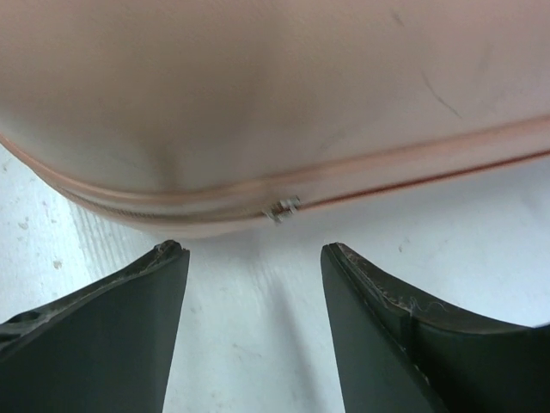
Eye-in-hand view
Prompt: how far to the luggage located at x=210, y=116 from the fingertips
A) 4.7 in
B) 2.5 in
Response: B

